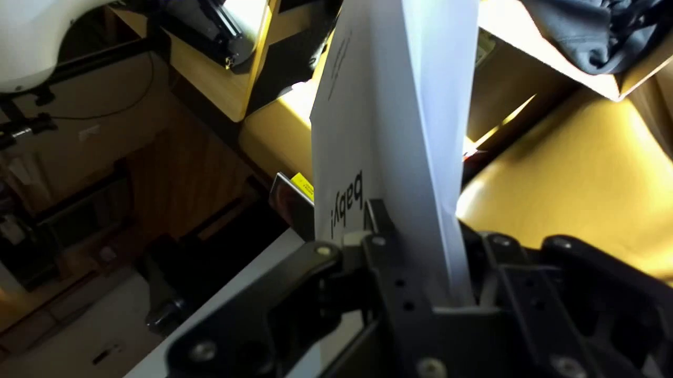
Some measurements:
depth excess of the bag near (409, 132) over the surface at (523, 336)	62 mm
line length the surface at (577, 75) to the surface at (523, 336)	537 mm
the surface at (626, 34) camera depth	484 mm
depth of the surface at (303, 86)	1125 mm
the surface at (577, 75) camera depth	504 mm
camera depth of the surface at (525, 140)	818 mm
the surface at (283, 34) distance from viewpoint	972 mm
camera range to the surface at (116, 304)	4602 mm
